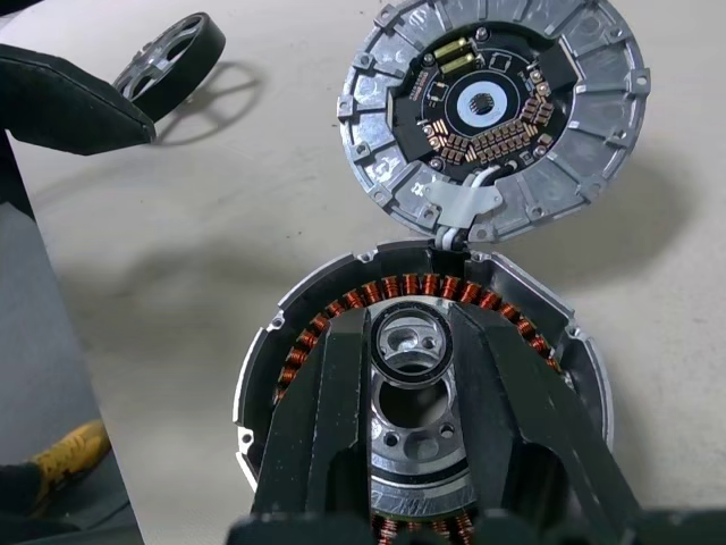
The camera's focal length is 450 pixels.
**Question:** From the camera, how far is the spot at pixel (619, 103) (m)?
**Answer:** Approx. 0.127 m

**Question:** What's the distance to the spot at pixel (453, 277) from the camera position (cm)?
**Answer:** Approx. 13.1 cm

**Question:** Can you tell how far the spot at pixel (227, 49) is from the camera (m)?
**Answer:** Approx. 0.297 m

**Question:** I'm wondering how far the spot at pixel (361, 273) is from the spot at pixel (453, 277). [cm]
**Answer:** Approx. 2.7 cm

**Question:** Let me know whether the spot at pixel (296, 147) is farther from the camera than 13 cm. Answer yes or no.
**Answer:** Yes

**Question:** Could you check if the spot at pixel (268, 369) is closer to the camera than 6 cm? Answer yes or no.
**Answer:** No

